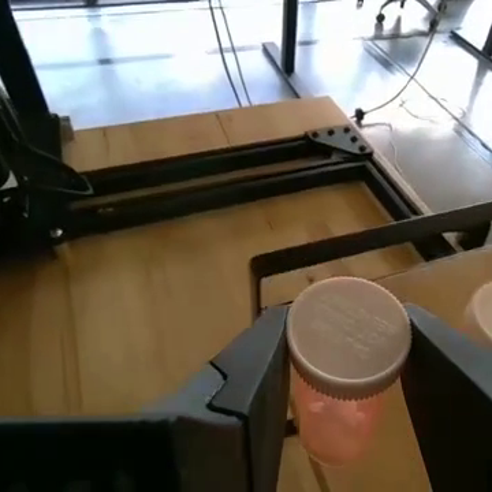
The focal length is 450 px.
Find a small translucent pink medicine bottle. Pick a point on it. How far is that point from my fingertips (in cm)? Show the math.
Where the fingertips would meet: pixel (349, 322), depth ≈ 10.9 cm
Small translucent pink medicine bottle: pixel (347, 321), depth ≈ 9.4 cm
Forward = object depth - fingertip depth = 9.4 - 10.9 = -1.5 cm
Right of the fingertips ≈ -0.2 cm
Down from the fingertips ≈ -0.3 cm
Total distance = √(forward² + right² + down²) = √((-1.5)² + (-0.2)² + (-0.3)²) = 1.5 cm
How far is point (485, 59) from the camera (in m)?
2.869
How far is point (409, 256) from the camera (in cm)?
42.0
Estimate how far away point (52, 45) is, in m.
2.639
